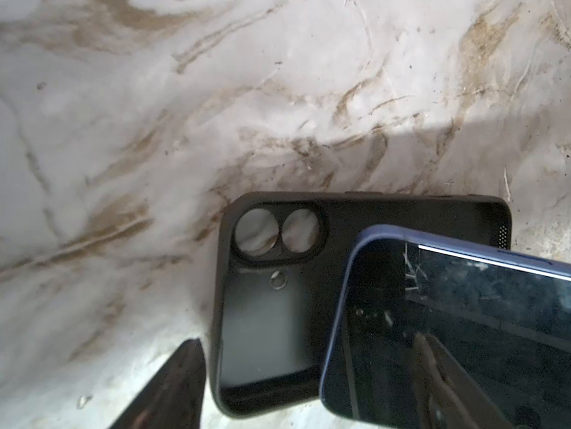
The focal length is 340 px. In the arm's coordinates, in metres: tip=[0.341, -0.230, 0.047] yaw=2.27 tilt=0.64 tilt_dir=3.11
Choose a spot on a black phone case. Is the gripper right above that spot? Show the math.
Black phone case: at (275, 297)
Where the gripper would land: (263, 311)
Error right in the picture ≈ 0.005 m
Error up in the picture ≈ 0.005 m
Picture right, in the arm's axes = (cos(yaw), sin(yaw)) = (cos(2.27), sin(2.27)) = (-0.644, 0.765)
Picture up, in the arm's axes = (-sin(yaw), cos(yaw)) = (-0.765, -0.644)
Move = error right × picture right + error up × picture up = 0.005 × (-0.644, 0.765) + 0.005 × (-0.765, -0.644) = (-0.007, 0.001) m
Target = tip + move = (0.341, -0.230) + (-0.007, 0.001) = (0.334, -0.229) m
Distance to move = √((-0.007)² + 0.001²) = 0.007 m
Lined up (within 0.02 m)? 0.007 < 0.02, so yes
